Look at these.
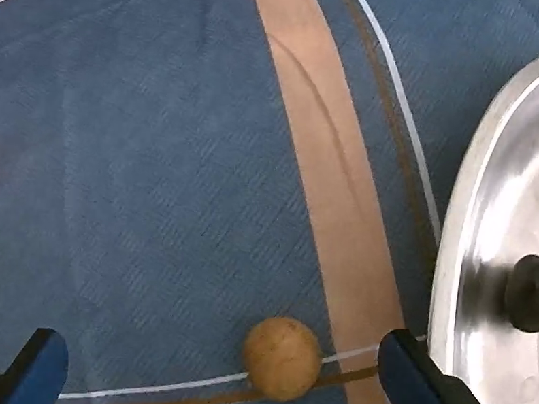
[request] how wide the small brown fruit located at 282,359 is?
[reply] 2.3 centimeters
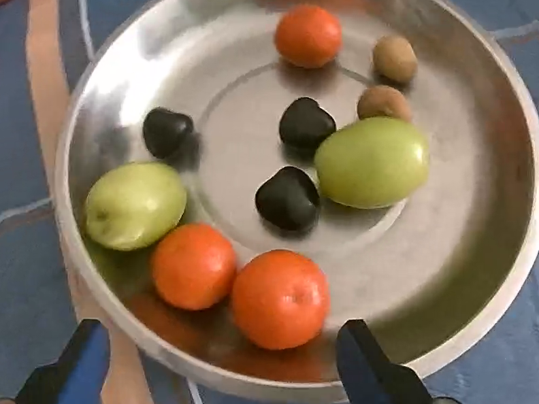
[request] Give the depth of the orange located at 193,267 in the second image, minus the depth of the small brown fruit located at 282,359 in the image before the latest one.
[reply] 5.0 centimeters
